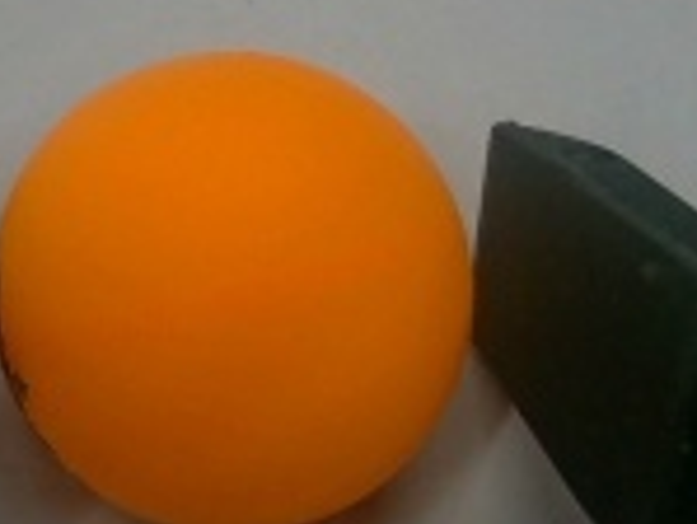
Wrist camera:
**Question:** What is the distance between the camera and the spot at pixel (95, 512) (inches)? A rough figure will do.
**Answer:** approximately 4 in

**Question:** How far away does the spot at pixel (123, 498) sit from the point where this was shot (inches)? A rough figure will do.
**Answer:** approximately 3 in

**Question:** Estimate the real-world distance between the spot at pixel (226, 91) and the spot at pixel (245, 446). Give it in inches. A rough figure will do.
**Answer:** approximately 1 in

